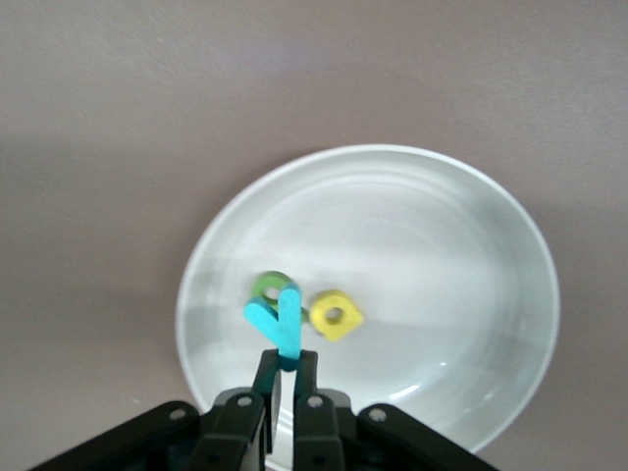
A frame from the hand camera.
> Along the viewing direction, how far away is the beige plate @ 462,294? Tell me briefly.
Depth: 215 mm.
> I'd like the distance from the camera to the spot at pixel 375,262. Tell me briefly.
210 mm.
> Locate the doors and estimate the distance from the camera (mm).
I can't spot any doors.
